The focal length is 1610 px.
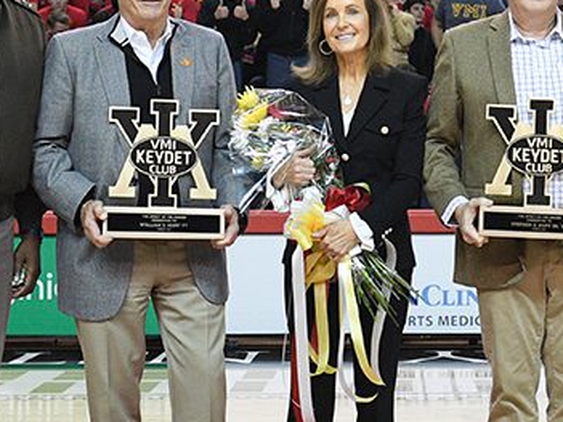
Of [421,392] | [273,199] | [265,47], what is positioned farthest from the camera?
[265,47]

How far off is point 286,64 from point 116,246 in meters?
7.29

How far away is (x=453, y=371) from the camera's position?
9.04 metres

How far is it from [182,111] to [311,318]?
2.31 ft

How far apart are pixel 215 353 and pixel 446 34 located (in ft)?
3.90

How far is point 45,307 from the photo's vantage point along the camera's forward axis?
989cm

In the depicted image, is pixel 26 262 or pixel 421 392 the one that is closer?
pixel 26 262

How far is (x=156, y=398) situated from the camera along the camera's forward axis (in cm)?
813

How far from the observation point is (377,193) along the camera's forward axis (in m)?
4.67

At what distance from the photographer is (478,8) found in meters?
11.9

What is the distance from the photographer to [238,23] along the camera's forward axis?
40.1ft

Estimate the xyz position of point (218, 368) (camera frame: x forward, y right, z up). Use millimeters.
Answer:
(4675, -179, -454)

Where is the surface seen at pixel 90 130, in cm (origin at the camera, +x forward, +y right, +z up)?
(458, -53, 22)

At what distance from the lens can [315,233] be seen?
4.49 m

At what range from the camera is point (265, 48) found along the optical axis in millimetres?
11940

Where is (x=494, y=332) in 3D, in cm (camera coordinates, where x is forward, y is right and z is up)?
(464, 62, -35)

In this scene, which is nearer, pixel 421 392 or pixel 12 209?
pixel 12 209

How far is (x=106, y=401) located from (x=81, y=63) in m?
0.95

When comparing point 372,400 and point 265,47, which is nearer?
point 372,400

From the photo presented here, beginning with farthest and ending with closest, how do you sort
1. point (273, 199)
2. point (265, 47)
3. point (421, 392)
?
point (265, 47) > point (421, 392) > point (273, 199)

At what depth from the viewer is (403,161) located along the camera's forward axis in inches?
184

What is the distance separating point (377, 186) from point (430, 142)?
22 cm

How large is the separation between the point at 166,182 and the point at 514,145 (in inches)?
38.3
